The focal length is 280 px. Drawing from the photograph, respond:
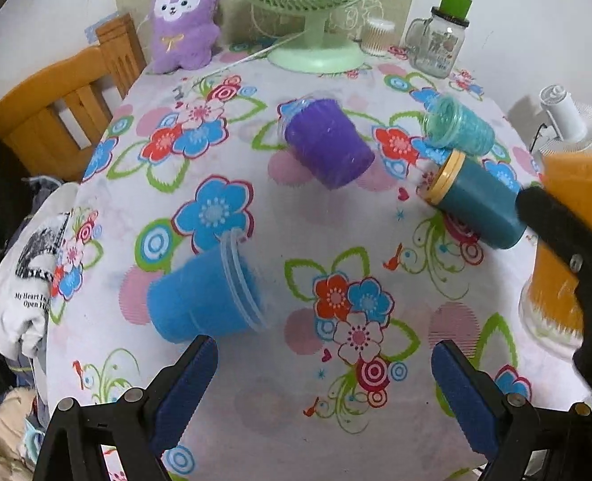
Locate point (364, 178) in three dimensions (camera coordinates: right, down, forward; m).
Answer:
(0.072, -0.067, 0.283)

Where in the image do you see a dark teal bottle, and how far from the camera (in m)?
(476, 207), 0.222 m

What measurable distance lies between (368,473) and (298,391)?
94 mm

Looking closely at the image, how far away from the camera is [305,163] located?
29.2 centimetres

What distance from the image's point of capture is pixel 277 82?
37.4cm

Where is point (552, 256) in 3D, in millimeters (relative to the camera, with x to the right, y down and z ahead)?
(102, 4, 74)

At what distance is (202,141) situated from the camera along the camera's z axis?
31.3 cm

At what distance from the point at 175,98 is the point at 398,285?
0.41 meters

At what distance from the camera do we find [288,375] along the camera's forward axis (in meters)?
0.20

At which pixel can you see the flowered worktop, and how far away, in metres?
[355,450], 0.166 metres

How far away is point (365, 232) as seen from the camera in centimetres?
25.3

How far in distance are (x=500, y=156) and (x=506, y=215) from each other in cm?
17.8

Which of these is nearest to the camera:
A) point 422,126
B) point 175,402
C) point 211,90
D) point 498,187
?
point 175,402

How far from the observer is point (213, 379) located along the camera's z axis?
19.4 cm

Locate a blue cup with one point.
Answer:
[204, 296]

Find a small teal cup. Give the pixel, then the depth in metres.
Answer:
[458, 128], 0.259 metres

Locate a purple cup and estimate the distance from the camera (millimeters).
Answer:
(326, 142), 238 millimeters

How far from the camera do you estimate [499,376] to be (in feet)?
0.60

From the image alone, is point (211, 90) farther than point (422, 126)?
Yes

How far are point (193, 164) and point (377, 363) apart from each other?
0.28 meters

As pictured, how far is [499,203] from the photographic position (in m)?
0.21

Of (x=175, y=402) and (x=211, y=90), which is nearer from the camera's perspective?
(x=175, y=402)
